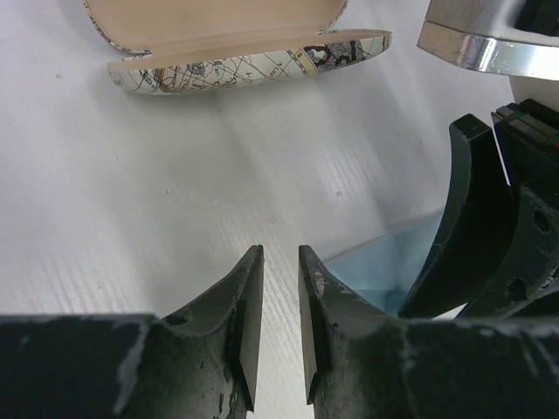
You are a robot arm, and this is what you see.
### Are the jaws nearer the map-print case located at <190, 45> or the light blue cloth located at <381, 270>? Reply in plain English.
the light blue cloth

